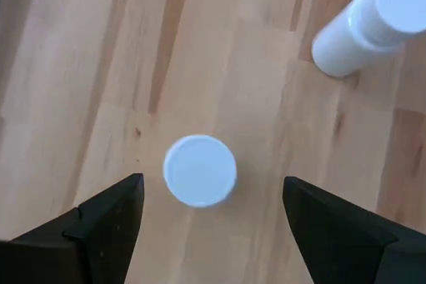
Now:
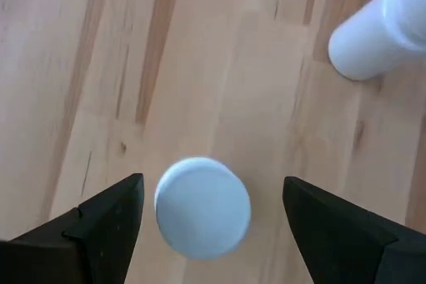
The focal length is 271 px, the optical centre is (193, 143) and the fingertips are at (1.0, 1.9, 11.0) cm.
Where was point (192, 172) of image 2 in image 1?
[193, 145]
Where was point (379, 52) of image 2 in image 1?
[351, 54]
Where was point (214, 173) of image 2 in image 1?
[209, 145]
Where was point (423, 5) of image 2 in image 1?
[377, 17]
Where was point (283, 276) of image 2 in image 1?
[271, 246]
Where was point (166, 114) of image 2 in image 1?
[174, 105]
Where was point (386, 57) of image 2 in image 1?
[357, 58]
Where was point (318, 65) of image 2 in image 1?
[303, 64]
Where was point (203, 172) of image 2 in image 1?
[201, 145]
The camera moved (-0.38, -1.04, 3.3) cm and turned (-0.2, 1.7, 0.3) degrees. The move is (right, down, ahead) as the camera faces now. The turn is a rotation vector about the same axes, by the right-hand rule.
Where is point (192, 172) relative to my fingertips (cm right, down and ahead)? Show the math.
Match in image 1: (193, 145)
Lens distortion: small
With the camera's turn undone = (193, 145) rotated by (0.2, -1.7, -0.3) degrees = (185, 144)
Shift in y = 144 − 172 = -28 px
Pixels from centre = 144 − 143 = 1 px
Depth = (focal length × move down − pixels from centre × move ahead) ÷ shift = (271 × (-1.04) − 1 × 3.3) ÷ (-28) = (-281.84 − 3.3) ÷ (-28) = -285.14 ÷ (-28) = 10.2 cm
Right of the camera = (x − centre x) × depth ÷ focal length = (192 − 193) × 10.2 ÷ 271 = 0.0 cm
Down from the camera = (y − centre y) × depth ÷ focal length = (172 − 143) × 10.2 ÷ 271 = 1.1 cm
From the fingertips = (right, down, depth) − fingertips = (0.0, 1.1, 10.2) − (1.0, 1.9, 11.0) = (-1.0, -0.8, -0.8) cm
Would closing now pinch that exact spot? maybe
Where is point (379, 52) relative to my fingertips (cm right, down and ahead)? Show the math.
Match in image 1: (351, 54)
Lens distortion: small
With the camera's turn undone = (351, 54) rotated by (0.2, -1.7, -0.3) degrees = (340, 54)
Shift in x = 340 − 379 = -39 px
Pixels from centre = 340 − 193 = 147 px
Depth = (focal length × move right − pixels from centre × move ahead) ÷ shift = (271 × (-0.38) − 147 × 3.3) ÷ (-39) = (-102.98 − 485.1) ÷ (-39) = -588.08 ÷ (-39) = 15.1 cm
Right of the camera = (x − centre x) × depth ÷ focal length = (379 − 193) × 15.1 ÷ 271 = 10.4 cm
Down from the camera = (y − centre y) × depth ÷ focal length = (52 − 143) × 15.1 ÷ 271 = -5.1 cm
From the fingertips = (right, down, depth) − fingertips = (10.4, -5.1, 15.1) − (1.0, 1.9, 11.0) = (9.4, -7.0, 4.1) cm
Would closing now pinch that exact spot? no
